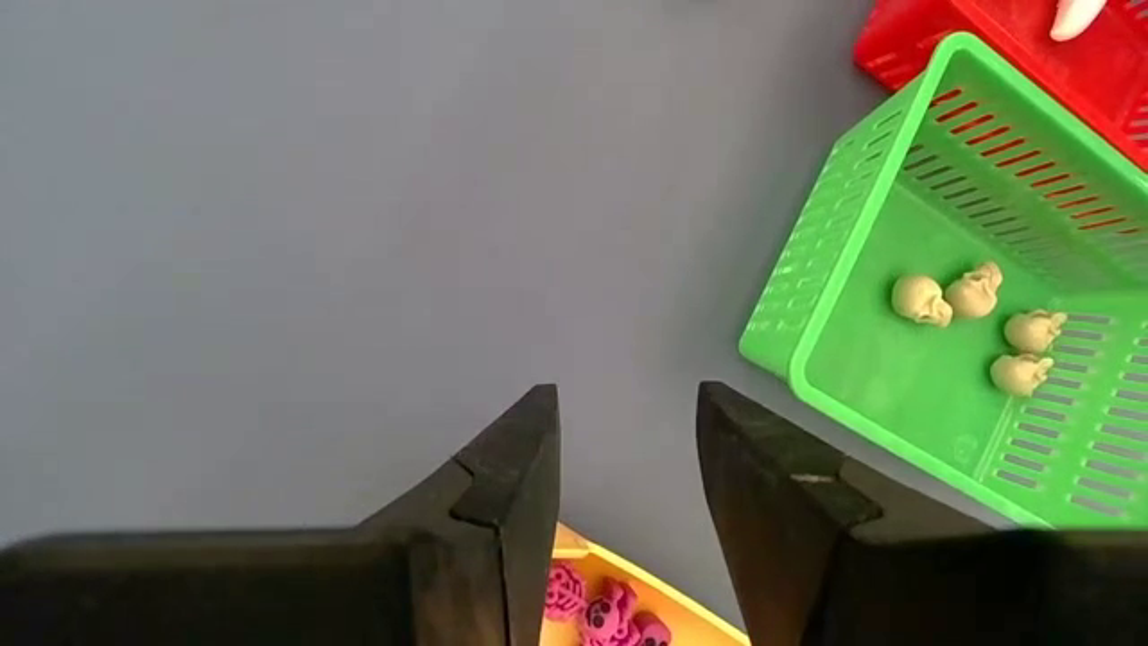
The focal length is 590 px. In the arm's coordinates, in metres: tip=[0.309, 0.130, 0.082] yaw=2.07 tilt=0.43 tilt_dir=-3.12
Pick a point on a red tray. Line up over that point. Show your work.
Red tray: at (1089, 70)
Where the gripper would land: (548, 387)
Error right in the picture ≈ 0.227 m
Error up in the picture ≈ 0.126 m
Picture right, in the arm's axes = (cos(yaw), sin(yaw)) = (cos(2.07), sin(2.07)) = (-0.479, 0.878)
Picture up, in the arm's axes = (-sin(yaw), cos(yaw)) = (-0.878, -0.479)
Move = error right × picture right + error up × picture up = 0.227 × (-0.479, 0.878) + 0.126 × (-0.878, -0.479) = (-0.219, 0.139) m
New position = tip + move = (0.309, 0.130) + (-0.219, 0.139) = (0.090, 0.269) m
Length of the move = √((-0.219)² + 0.139²) = 0.259 m
Lined up to begin with (within 0.02 m)? 0.259 ≥ 0.02, so no
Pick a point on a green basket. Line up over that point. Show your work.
Green basket: at (971, 178)
Where the gripper would land: (548, 387)
Error right in the picture ≈ 0.146 m
Error up in the picture ≈ 0.072 m
Picture right, in the arm's axes = (cos(yaw), sin(yaw)) = (cos(2.07), sin(2.07)) = (-0.479, 0.878)
Picture up, in the arm's axes = (-sin(yaw), cos(yaw)) = (-0.878, -0.479)
Move = error right × picture right + error up × picture up = 0.146 × (-0.479, 0.878) + 0.072 × (-0.878, -0.479) = (-0.133, 0.094) m
New position = tip + move = (0.309, 0.130) + (-0.133, 0.094) = (0.176, 0.224) m
Length of the move = √((-0.133)² + 0.094²) = 0.163 m
Lined up to begin with (within 0.02 m)? 0.163 ≥ 0.02, so no
